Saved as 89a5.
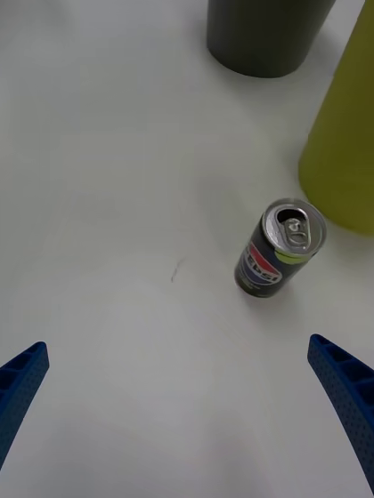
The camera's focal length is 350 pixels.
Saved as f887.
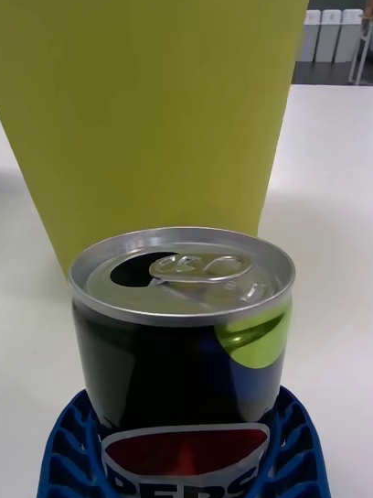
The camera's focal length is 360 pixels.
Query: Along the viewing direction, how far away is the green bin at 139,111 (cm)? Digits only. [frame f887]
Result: 15.9
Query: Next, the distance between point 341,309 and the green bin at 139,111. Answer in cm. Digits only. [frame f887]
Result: 17.3
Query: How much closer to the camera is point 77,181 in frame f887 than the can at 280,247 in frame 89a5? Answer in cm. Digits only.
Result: 8.2
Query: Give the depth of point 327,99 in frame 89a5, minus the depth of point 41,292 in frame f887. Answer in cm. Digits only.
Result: 9.2
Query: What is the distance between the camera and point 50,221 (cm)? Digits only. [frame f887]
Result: 22.2
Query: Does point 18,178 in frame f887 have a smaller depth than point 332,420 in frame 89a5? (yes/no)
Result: no
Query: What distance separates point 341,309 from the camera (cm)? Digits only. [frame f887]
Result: 23.3
